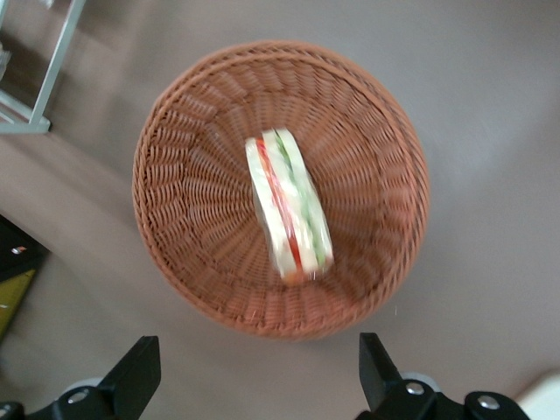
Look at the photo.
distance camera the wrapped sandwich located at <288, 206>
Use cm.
Around 28.7 cm
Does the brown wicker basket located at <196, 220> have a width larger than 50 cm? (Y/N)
N
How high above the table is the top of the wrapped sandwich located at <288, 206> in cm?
Around 12.4 cm
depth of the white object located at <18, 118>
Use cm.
Around 40.8 cm
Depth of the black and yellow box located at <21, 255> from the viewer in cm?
Around 42.0 cm
